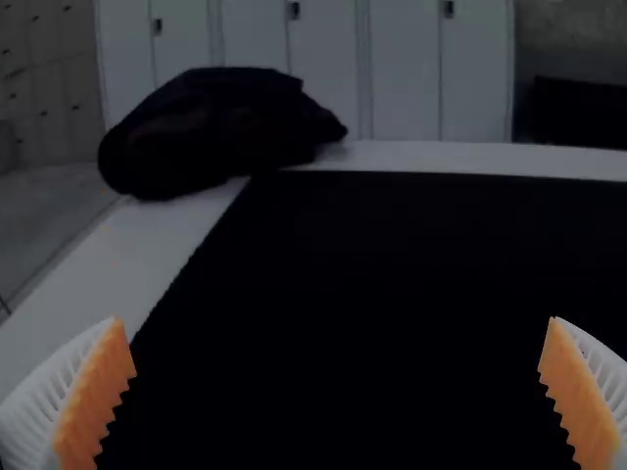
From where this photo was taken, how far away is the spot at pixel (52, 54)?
340 cm
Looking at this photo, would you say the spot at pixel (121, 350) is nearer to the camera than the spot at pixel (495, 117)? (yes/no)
yes
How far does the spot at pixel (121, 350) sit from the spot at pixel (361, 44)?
333 cm
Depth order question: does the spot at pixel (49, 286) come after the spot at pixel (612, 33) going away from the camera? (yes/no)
no
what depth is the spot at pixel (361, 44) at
319 cm
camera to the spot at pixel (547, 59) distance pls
349 cm
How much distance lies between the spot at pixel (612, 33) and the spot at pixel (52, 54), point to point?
434 cm
